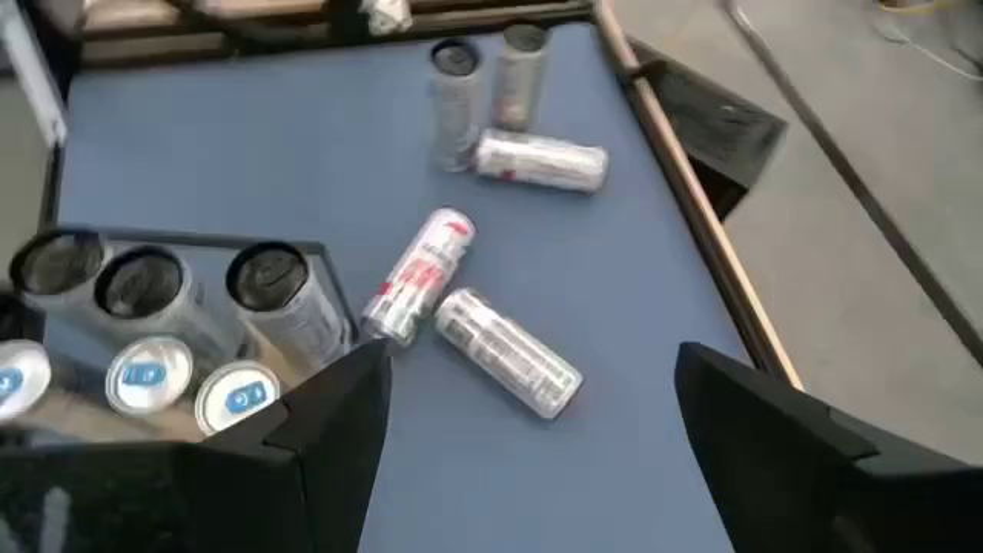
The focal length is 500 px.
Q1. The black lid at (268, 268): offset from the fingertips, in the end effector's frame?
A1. left: 16.4 cm, then down: 5.4 cm, then forward: 21.4 cm

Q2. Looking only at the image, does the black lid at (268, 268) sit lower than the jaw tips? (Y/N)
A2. N

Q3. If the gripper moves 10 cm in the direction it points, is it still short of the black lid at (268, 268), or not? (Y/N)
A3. Y

